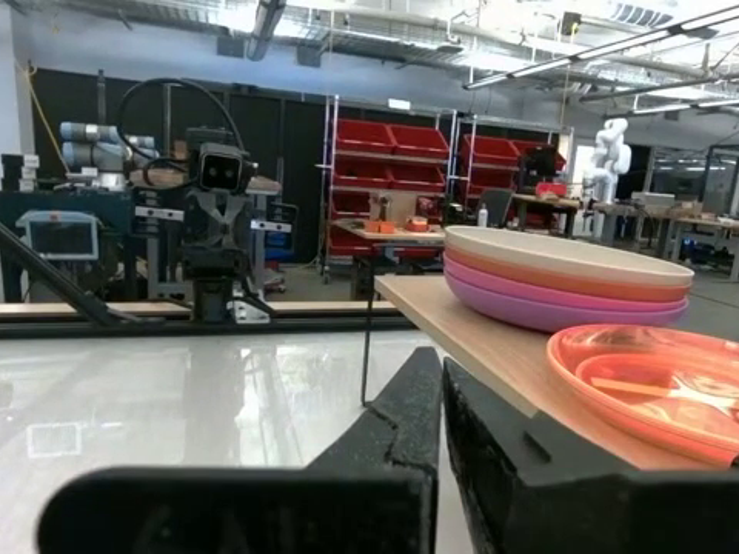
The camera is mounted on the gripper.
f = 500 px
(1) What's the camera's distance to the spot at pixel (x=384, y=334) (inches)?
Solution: Roughly 30.4 in.
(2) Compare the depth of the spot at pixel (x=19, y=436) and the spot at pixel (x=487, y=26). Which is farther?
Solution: The spot at pixel (x=487, y=26).
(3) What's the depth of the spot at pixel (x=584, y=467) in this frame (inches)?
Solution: Roughly 2.3 in.
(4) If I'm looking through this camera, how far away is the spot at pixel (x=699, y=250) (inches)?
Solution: Roughly 213.0 in.
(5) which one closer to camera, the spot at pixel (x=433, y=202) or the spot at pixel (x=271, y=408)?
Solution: The spot at pixel (x=271, y=408).
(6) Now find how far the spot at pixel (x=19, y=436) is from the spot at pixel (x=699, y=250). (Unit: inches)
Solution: Roughly 251.5 in.
